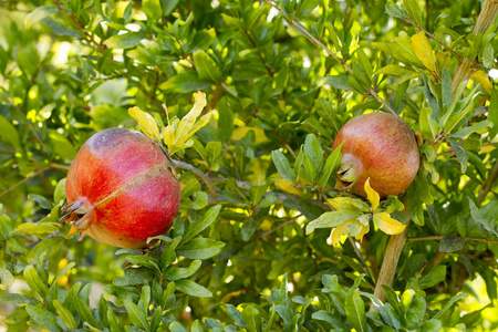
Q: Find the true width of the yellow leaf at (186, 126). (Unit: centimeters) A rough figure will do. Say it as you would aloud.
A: two centimetres
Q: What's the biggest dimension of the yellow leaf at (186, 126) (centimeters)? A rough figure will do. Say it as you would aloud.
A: five centimetres
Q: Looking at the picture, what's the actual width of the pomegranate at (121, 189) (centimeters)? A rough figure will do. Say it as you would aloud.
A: eight centimetres
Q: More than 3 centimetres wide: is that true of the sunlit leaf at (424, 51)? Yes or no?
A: no
